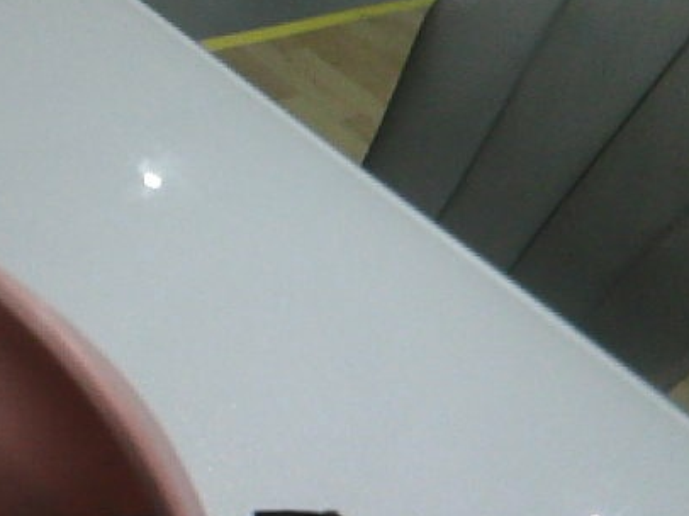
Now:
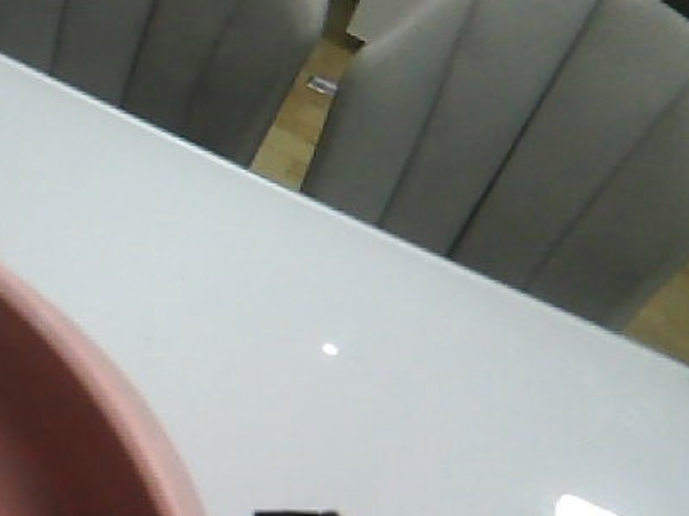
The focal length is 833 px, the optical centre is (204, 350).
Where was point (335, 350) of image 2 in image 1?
out of view
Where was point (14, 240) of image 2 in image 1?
out of view
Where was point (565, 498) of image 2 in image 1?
out of view
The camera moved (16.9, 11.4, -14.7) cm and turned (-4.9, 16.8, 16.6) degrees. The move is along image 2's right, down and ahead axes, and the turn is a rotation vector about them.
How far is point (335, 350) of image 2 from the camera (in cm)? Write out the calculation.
Same point in image 1: out of view, so can't triangulate
Estimated depth ≈ 61.0 cm
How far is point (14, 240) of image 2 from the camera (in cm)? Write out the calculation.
Same point in image 1: out of view, so can't triangulate
Estimated depth ≈ 59.1 cm
